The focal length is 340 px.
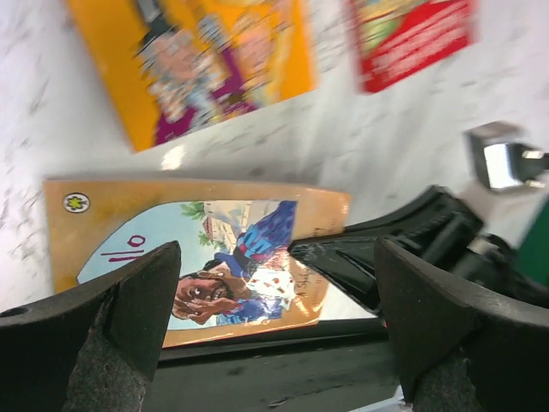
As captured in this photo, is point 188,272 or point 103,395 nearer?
point 103,395

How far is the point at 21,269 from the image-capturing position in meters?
0.200

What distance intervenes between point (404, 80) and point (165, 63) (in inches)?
8.96

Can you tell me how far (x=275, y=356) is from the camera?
0.353 meters

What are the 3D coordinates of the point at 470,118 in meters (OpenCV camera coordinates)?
(0.229, -0.106, 0.399)

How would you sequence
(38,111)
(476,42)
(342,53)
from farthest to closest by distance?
(476,42) → (342,53) → (38,111)

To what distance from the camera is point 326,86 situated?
0.893ft

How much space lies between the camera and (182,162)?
230mm

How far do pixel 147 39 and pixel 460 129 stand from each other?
0.357 m

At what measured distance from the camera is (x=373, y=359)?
467 millimetres

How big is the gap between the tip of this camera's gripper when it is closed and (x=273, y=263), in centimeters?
11.8

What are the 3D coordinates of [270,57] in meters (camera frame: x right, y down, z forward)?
(-0.006, -0.096, 0.215)

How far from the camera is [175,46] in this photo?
189mm

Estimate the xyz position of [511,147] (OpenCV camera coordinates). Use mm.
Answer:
(143, -37, 204)

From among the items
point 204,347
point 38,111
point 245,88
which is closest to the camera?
point 38,111

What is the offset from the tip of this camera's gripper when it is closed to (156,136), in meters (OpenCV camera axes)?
(-0.072, -0.061, 0.052)

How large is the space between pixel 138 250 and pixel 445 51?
0.310 metres

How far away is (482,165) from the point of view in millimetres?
222

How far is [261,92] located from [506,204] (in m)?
0.500

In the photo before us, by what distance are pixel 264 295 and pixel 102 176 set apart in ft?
0.490

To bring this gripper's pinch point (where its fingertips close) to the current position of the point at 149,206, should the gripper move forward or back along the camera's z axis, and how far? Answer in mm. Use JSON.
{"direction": "forward", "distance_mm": 67}

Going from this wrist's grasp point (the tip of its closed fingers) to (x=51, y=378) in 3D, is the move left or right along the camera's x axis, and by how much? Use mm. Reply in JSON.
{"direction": "left", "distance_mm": 44}

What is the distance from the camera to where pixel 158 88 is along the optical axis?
193 mm

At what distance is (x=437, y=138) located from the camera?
377mm

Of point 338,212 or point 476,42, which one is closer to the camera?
point 338,212

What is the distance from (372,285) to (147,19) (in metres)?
0.226
